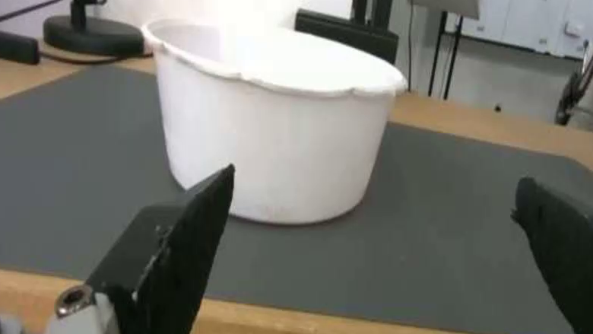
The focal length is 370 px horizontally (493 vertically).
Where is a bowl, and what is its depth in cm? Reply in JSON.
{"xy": [274, 126], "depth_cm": 26.9}
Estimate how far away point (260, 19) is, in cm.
79.2
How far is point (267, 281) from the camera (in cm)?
26.3
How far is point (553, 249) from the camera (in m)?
0.110
